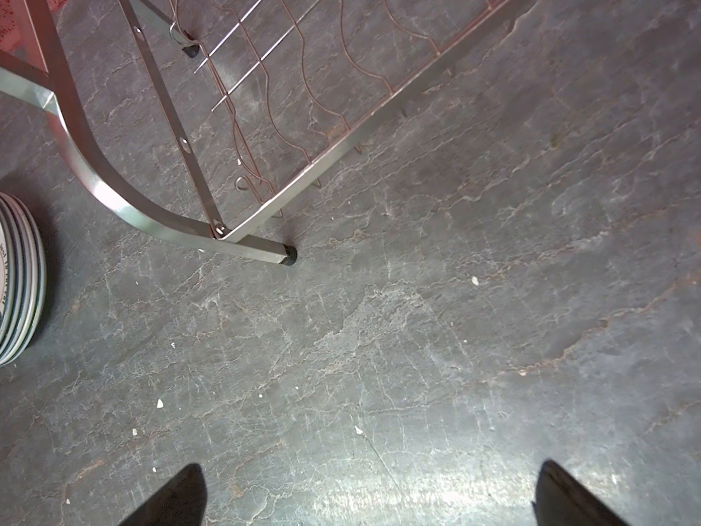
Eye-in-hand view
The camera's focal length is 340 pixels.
**From the wrist camera, does the dish rack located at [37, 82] show up left or right of the gripper?**
left

**Tell me how much farther the gripper must advance to line up with the dish rack. Answer in cm.**
12.0 centimetres

**vertical offset, wrist-cam image, gripper line to the dish rack
Answer in cm.**
up 10.1 centimetres

